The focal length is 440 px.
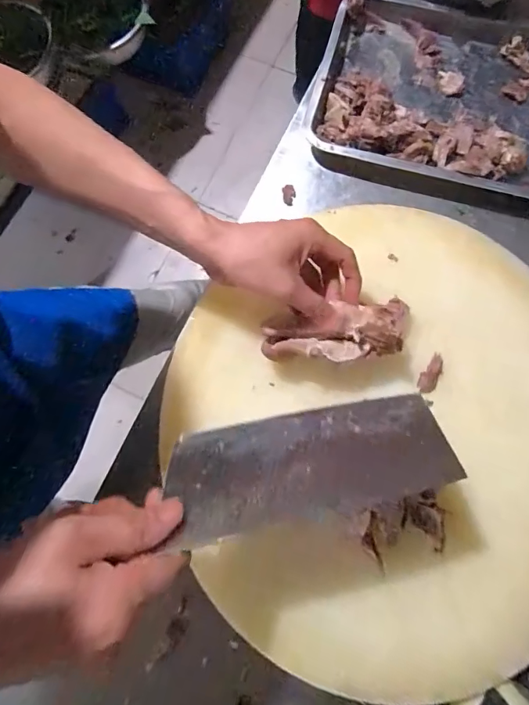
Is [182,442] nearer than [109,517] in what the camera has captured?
No

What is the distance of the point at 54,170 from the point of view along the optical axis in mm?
367

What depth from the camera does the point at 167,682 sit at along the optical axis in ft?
1.924

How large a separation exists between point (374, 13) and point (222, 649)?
0.852m

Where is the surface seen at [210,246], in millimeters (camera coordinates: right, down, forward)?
(-46, -101, 386)

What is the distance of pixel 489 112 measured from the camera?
55.2 cm

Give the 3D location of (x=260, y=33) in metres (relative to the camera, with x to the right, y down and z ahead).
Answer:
(-0.018, -1.259, 1.462)

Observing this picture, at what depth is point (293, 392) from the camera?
0.502 m

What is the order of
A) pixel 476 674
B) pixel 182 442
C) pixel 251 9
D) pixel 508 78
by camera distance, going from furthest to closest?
pixel 251 9, pixel 508 78, pixel 476 674, pixel 182 442

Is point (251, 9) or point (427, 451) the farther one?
point (251, 9)

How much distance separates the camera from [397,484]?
0.348 meters

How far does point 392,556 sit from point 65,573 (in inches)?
11.81

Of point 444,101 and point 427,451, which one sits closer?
point 427,451

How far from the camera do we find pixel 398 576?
479 millimetres

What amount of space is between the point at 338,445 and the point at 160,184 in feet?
0.863

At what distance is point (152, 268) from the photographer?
1478 millimetres

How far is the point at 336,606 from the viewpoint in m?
0.494

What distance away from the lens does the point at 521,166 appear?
20.86 inches

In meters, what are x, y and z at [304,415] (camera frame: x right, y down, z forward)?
(0.037, 0.043, 0.407)

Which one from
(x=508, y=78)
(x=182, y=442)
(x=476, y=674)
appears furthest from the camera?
(x=508, y=78)

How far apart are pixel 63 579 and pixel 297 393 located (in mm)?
261

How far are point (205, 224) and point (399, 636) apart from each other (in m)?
0.410

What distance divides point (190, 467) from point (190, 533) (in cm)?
5.5
